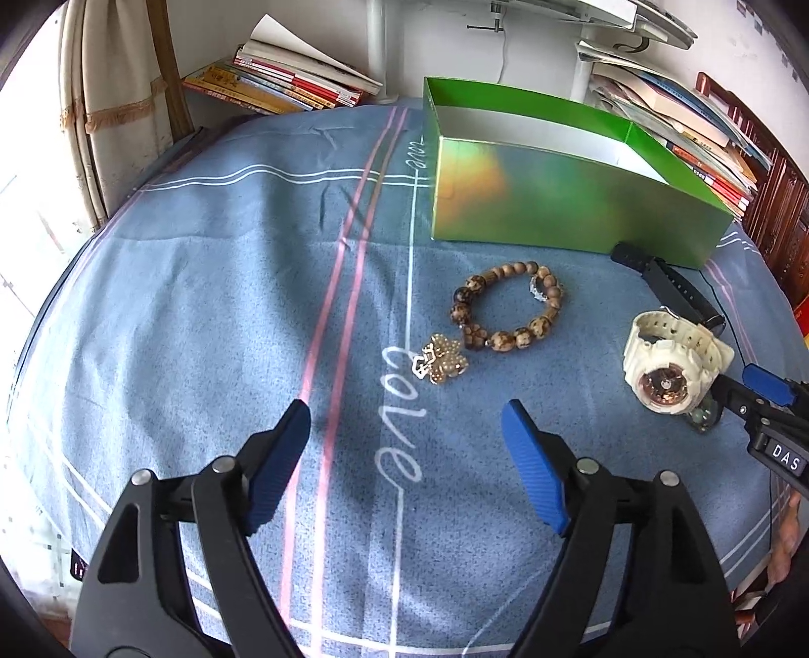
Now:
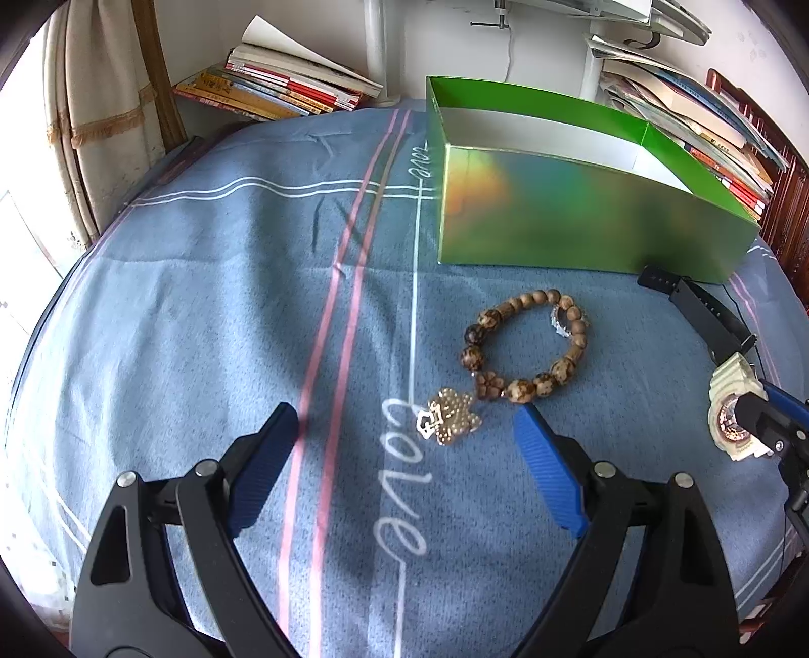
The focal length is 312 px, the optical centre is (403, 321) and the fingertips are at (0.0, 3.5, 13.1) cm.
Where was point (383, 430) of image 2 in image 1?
[383, 372]
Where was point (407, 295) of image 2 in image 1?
[404, 264]
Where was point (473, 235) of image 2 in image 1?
[462, 216]
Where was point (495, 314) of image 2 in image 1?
[480, 279]
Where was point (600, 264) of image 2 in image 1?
[578, 245]
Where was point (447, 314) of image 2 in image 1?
[438, 280]
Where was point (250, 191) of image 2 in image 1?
[260, 177]
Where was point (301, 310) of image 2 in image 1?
[311, 276]
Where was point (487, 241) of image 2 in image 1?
[475, 222]
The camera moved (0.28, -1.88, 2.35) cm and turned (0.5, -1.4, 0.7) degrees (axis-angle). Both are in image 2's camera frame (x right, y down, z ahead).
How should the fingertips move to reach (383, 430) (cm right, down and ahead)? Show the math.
Match in image 1: (383, 372)
Lens distortion: small
With the camera's turn undone = (383, 372) rotated by (-0.5, 1.4, -0.7) degrees = (391, 375)
Disparity in y = 375 - 430 = -55 px
Pixels from centre = 375 - 321 = 54 px
Depth = (focal length * move down - pixels from centre * move ahead) / disparity = (312 * (-1.88) - 54 * 2.35) / (-55) = (-586.56 - 126.9) / (-55) = -713.46 / (-55) = 13.0 cm
Right of the camera ≈ -0.9 cm
Down from the camera ≈ 4.7 cm
From the fingertips = (right, down, depth) - fingertips = (-0.9, 4.7, 13.0) - (0.0, 3.5, 13.1) = (-0.9, 1.2, -0.1) cm
Between the fingers? maybe
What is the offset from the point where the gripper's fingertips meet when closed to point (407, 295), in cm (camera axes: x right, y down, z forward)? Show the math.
Match in image 1: (404, 264)
Lens distortion: small
With the camera's turn undone = (404, 264) rotated by (-0.5, 1.4, -0.7) degrees = (411, 267)
Disparity in y = 267 - 295 = -28 px
Pixels from centre = 267 - 321 = -54 px
Depth = (focal length * move down - pixels from centre * move ahead) / disparity = (312 * (-1.88) - (-54) * 2.35) / (-28) = (-586.56 - (-126.9)) / (-28) = -459.66 / (-28) = 16.4 cm
Right of the camera = (x - centre x) * depth / focal length = (407 - 403) * 16.4 / 312 = 0.2 cm
Down from the camera = (y - centre y) * depth / focal length = (295 - 321) * 16.4 / 312 = -1.4 cm
From the fingertips = (right, down, depth) - fingertips = (0.2, -1.4, 16.4) - (0.0, 3.5, 13.1) = (0.2, -4.9, 3.3) cm
Between the fingers? no
